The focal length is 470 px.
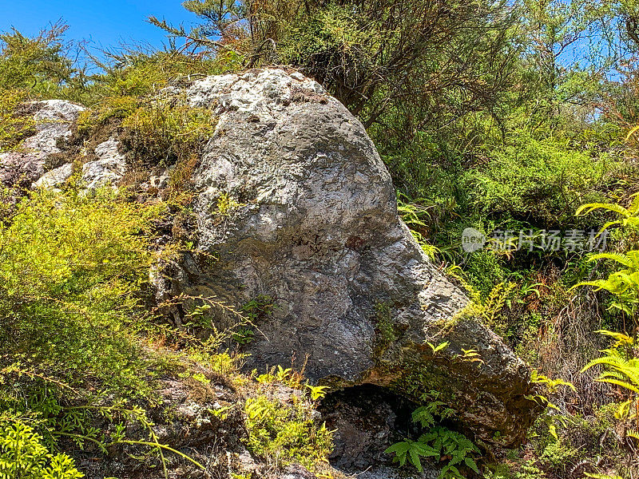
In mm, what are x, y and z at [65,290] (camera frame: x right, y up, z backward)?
(-1286, -261, -2363)

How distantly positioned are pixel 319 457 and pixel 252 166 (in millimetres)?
2276

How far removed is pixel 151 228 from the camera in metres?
3.68

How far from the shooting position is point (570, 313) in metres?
5.28

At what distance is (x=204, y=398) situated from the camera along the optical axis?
2.91 metres

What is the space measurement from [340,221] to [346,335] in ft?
3.19

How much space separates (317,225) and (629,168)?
14.1 feet

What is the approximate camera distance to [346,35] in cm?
492

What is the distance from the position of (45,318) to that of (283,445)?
1798 mm

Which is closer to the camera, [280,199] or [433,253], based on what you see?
[280,199]

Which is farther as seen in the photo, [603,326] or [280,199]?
[603,326]

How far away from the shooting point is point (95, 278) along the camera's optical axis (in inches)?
103

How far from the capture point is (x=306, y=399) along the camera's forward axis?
377 centimetres

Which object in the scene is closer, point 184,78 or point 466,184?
point 184,78

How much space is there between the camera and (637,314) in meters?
5.07

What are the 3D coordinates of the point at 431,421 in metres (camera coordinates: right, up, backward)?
(1.01, -1.64, -4.20)

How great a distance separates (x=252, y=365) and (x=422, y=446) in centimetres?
167

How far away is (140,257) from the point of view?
299 cm

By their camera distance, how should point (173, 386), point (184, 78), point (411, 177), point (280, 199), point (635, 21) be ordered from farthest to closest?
point (635, 21) > point (411, 177) > point (184, 78) > point (280, 199) > point (173, 386)

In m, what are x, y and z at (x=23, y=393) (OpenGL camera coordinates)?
(-1.37, -0.71, -2.16)

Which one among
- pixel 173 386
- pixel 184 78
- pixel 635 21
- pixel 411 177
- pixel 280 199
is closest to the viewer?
pixel 173 386

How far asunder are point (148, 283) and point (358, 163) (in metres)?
1.93

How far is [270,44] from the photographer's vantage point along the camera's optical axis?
5.04 meters
